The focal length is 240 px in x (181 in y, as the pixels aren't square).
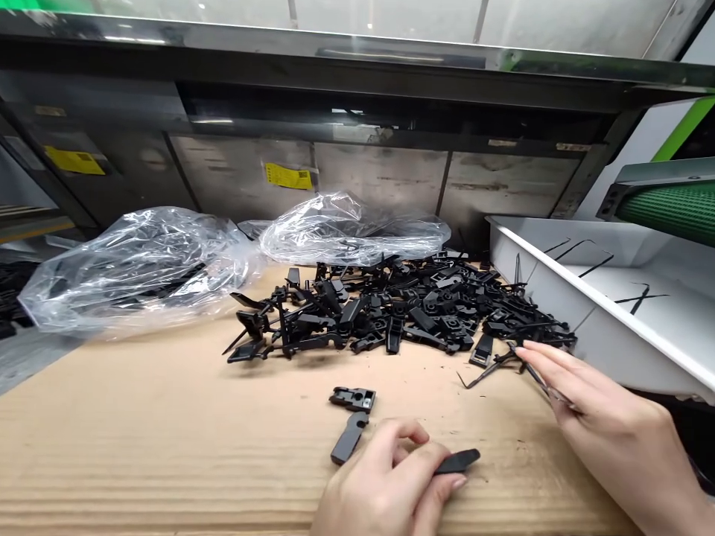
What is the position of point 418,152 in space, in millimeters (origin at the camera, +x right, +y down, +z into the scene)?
(119, -291, 435)

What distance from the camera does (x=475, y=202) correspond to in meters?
0.588

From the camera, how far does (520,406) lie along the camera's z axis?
0.664ft

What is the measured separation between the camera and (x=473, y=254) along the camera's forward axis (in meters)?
0.604

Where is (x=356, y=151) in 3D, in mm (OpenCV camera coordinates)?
(2, -304, 468)

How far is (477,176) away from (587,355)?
0.443 m

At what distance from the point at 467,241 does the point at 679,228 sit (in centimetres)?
37.8

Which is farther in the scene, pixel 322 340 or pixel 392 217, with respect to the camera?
pixel 392 217

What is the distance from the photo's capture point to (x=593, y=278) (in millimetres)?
461

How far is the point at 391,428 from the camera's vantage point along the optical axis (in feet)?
0.522

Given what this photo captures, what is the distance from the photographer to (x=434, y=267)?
1.267 feet

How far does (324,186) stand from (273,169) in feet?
0.333

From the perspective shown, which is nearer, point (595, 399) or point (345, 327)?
point (595, 399)

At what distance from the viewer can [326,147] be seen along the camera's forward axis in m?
0.486

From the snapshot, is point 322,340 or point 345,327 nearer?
point 322,340

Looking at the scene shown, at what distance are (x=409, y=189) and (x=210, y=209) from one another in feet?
1.505

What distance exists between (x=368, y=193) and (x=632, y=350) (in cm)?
50.3

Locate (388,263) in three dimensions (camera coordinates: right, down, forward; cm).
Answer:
(5.5, -1.2, 39.6)

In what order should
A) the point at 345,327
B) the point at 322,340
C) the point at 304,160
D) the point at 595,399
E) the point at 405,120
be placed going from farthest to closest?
the point at 405,120, the point at 304,160, the point at 345,327, the point at 322,340, the point at 595,399

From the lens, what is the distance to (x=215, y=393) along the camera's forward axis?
0.245m

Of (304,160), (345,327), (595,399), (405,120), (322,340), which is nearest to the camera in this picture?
(595,399)

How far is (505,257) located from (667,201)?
245 mm

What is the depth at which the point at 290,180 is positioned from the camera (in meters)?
0.494
